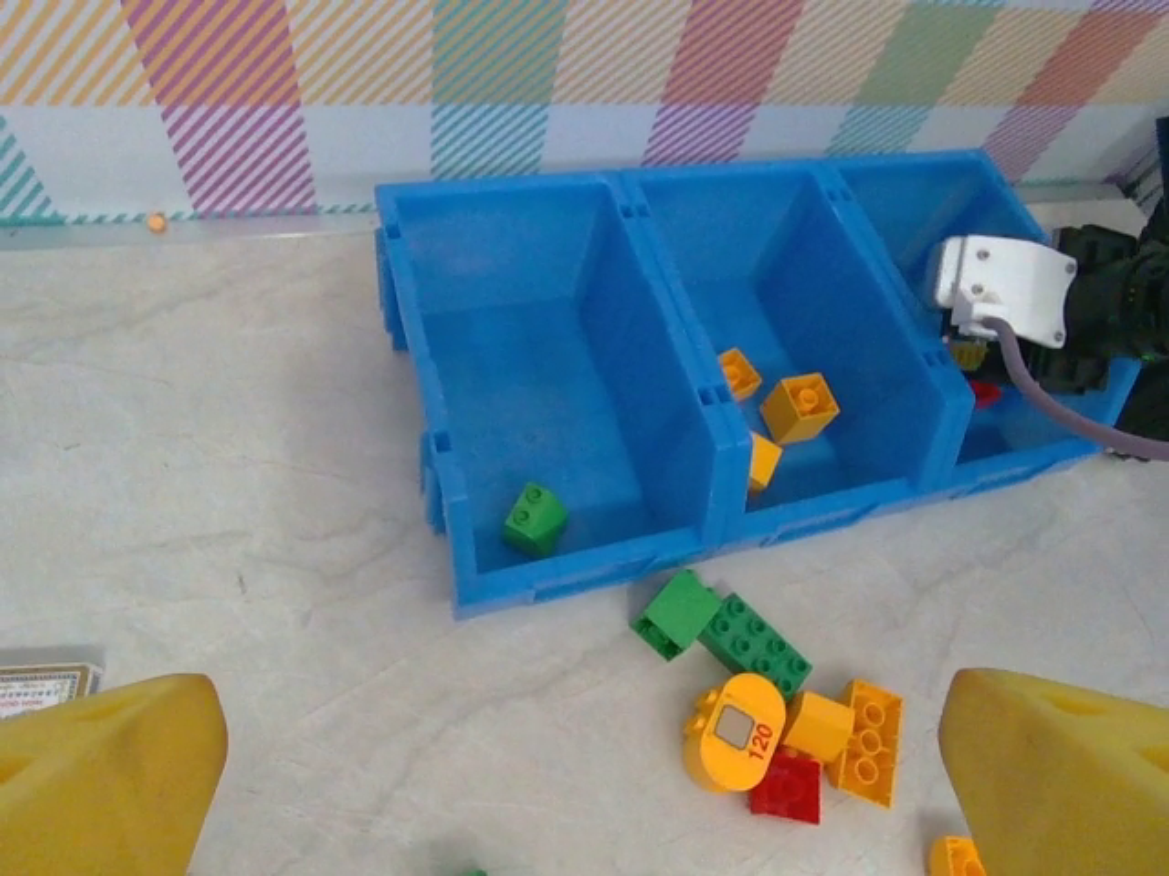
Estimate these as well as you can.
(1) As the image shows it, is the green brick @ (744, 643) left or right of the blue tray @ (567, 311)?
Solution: right
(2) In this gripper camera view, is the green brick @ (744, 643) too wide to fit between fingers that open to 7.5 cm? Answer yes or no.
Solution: No
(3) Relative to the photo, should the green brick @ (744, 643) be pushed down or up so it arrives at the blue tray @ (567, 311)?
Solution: up
